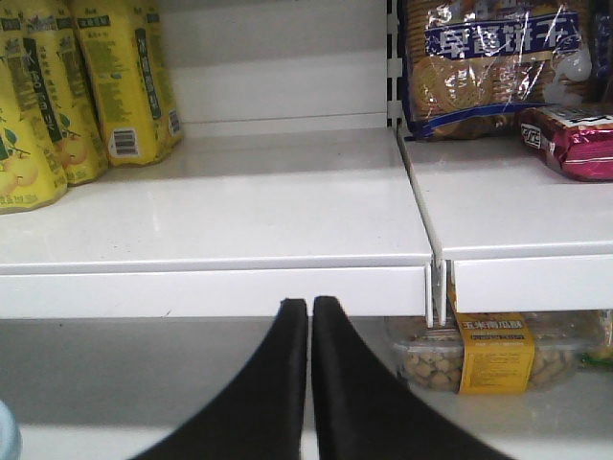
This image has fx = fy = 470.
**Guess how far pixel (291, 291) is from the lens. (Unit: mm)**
280 millimetres.

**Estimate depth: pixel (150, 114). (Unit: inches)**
19.6 inches.

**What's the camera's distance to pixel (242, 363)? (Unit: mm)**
651 millimetres.

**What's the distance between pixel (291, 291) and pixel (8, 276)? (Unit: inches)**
7.2 inches.

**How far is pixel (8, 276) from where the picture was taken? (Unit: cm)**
30.3 centimetres.

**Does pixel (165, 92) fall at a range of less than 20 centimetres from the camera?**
Nope.

